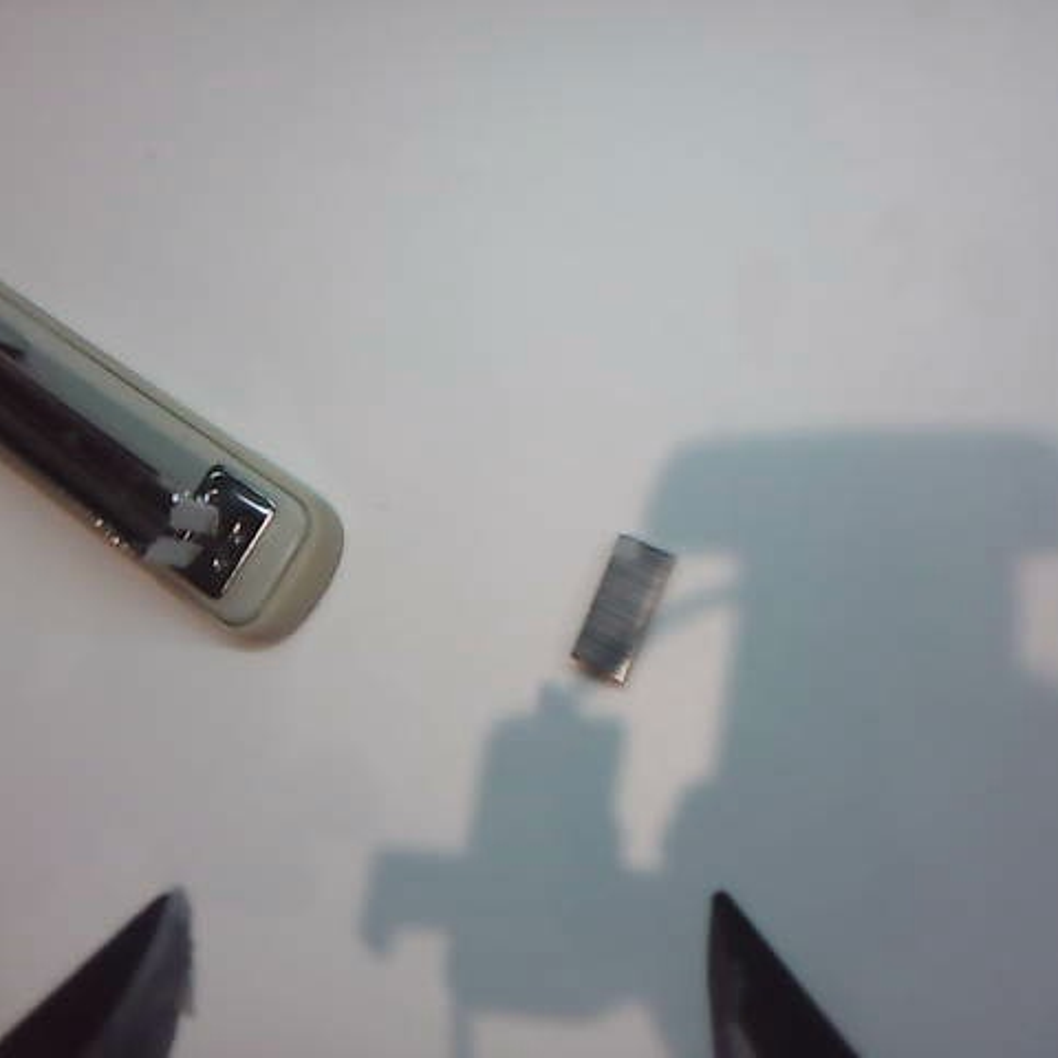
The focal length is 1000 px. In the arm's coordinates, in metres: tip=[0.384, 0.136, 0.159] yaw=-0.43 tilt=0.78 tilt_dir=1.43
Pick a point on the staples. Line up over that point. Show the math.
Staples: pixel (620, 611)
Spot straight below the gripper: (656, 811)
Offset right in the picture ≈ -0.008 m
Offset up in the picture ≈ 0.041 m
Picture right, in the arm's axes = (cos(yaw), sin(yaw)) = (cos(-0.43), sin(-0.43)) = (0.909, -0.417)
Picture up, in the arm's axes = (-sin(yaw), cos(yaw)) = (0.417, 0.909)
Move = offset right × picture right + offset up × picture up = -0.008 × (0.909, -0.417) + 0.041 × (0.417, 0.909) = (0.010, 0.041) m
Target = tip + move = (0.384, 0.136) + (0.010, 0.041) = (0.394, 0.177) m
Length of the move = √(0.010² + 0.041²) = 0.042 m
Lined up before moving (within 0.02 m)? 0.042 ≥ 0.02, so no
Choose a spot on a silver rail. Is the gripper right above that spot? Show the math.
Silver rail: pixel (45, 430)
Spot straight below the gripper: (656, 811)
Offset right in the picture ≈ -0.134 m
Offset up in the picture ≈ 0.081 m
Picture right, in the arm's axes = (cos(yaw), sin(yaw)) = (cos(-0.43), sin(-0.43)) = (0.909, -0.417)
Picture up, in the arm's axes = (-sin(yaw), cos(yaw)) = (0.417, 0.909)
Move = offset right × picture right + offset up × picture up = -0.134 × (0.909, -0.417) + 0.081 × (0.417, 0.909) = (-0.088, 0.130) m
Target = tip + move = (0.384, 0.136) + (-0.088, 0.130) = (0.296, 0.266) m
Length of the move = √((-0.088)² + 0.130²) = 0.157 m
Lined up (within 0.02 m)? 0.157 ≥ 0.02, so no
